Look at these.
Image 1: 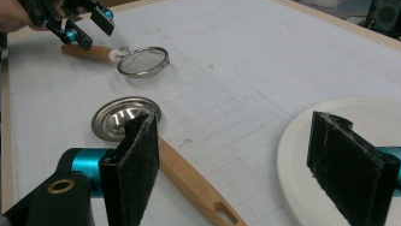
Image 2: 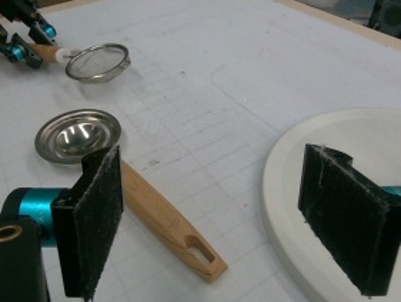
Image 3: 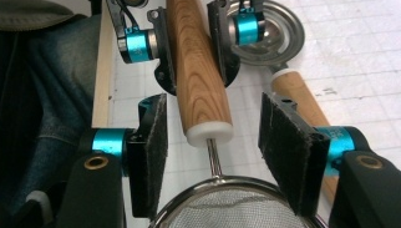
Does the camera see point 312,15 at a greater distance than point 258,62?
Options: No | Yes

Yes

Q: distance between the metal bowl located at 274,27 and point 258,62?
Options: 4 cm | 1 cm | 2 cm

4 cm

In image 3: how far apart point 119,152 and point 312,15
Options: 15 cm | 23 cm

23 cm

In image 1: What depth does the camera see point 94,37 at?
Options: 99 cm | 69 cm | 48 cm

48 cm

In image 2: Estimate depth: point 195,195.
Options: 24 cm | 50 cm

24 cm

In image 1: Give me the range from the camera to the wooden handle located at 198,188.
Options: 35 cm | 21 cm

21 cm

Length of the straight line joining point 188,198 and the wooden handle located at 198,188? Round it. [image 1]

1 cm

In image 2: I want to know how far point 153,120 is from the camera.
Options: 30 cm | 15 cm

30 cm

